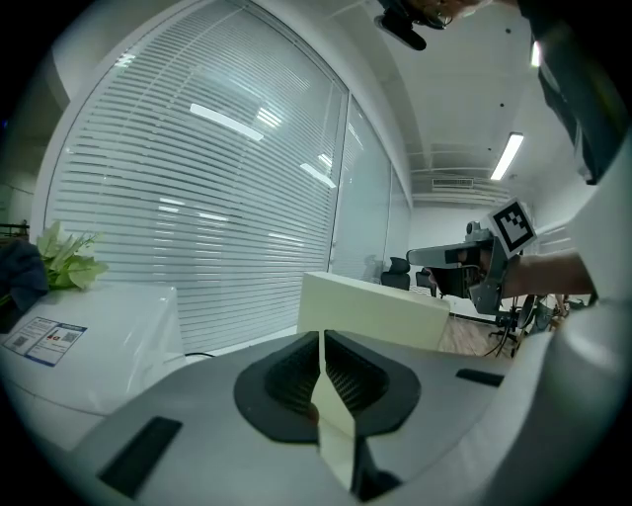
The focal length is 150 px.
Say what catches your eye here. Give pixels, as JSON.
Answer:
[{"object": "cream slab", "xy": [375, 311]}]

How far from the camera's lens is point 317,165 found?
26.52 inches

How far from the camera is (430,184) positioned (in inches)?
104.12

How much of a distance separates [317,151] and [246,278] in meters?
0.665

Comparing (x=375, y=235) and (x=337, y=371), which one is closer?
(x=337, y=371)

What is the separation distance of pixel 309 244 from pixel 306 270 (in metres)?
0.124

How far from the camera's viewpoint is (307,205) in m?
0.662

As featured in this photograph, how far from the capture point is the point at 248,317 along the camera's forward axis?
1.590 ft

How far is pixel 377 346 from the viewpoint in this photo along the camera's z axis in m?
0.077

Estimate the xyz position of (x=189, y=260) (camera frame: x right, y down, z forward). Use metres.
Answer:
(-0.348, 0.017, 0.333)

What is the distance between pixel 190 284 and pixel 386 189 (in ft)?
5.852

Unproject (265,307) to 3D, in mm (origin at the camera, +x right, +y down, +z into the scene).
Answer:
(-201, 208, 542)

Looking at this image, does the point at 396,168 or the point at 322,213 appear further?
the point at 396,168

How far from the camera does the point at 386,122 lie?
1247 mm

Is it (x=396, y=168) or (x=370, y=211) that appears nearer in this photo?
(x=370, y=211)

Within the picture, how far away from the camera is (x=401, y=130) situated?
175.2 centimetres

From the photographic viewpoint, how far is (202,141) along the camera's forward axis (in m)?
0.307

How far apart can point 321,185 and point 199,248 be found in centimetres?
60.4
